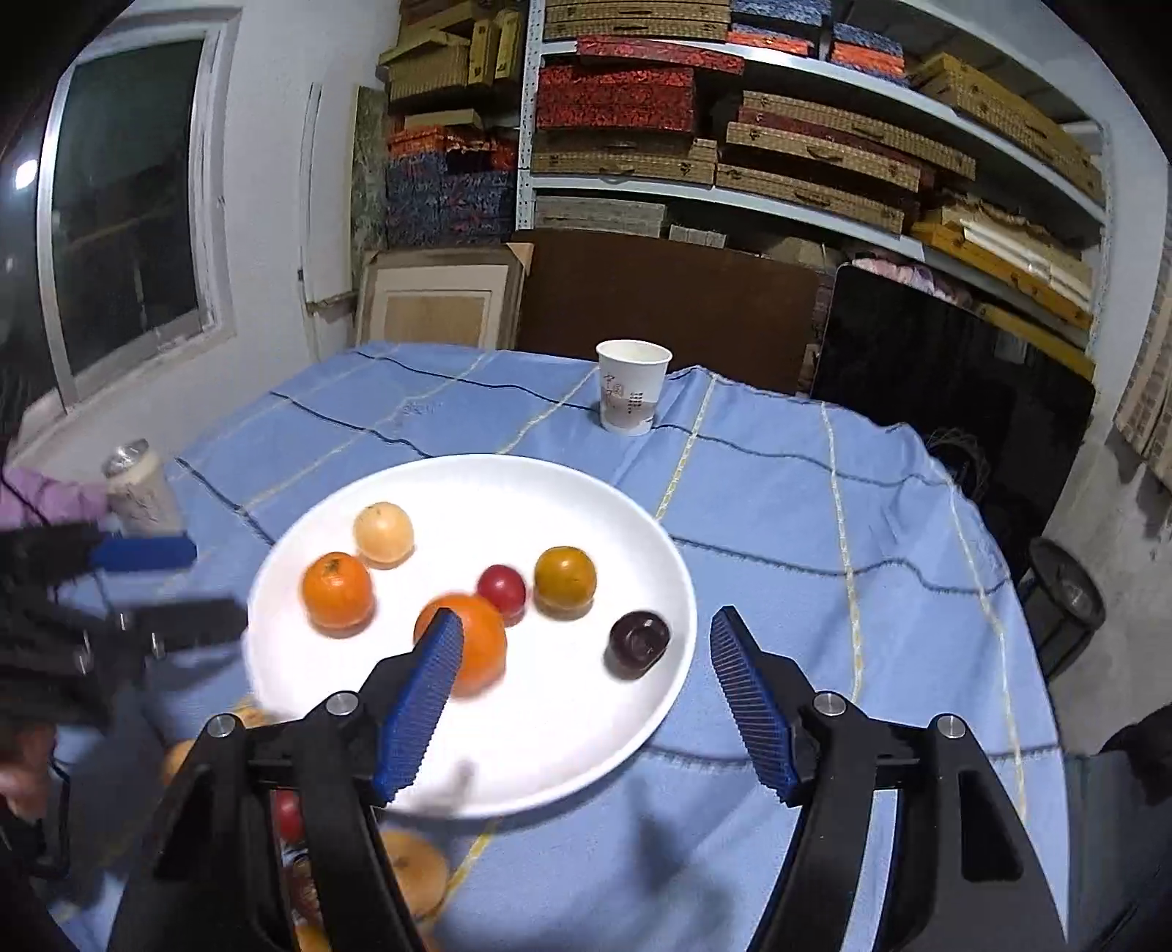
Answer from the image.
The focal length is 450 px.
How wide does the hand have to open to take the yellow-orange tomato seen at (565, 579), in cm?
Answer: Somewhere near 3.5 centimetres.
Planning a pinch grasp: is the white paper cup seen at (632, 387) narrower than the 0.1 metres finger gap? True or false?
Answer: True
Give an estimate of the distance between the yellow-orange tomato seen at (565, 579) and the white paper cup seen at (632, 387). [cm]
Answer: About 23.5 centimetres apart.
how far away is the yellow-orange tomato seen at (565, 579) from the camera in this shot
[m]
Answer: 0.244 metres.
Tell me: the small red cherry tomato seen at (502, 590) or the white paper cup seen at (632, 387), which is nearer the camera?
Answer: the small red cherry tomato
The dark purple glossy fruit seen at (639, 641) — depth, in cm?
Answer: Depth: 21.5 centimetres.
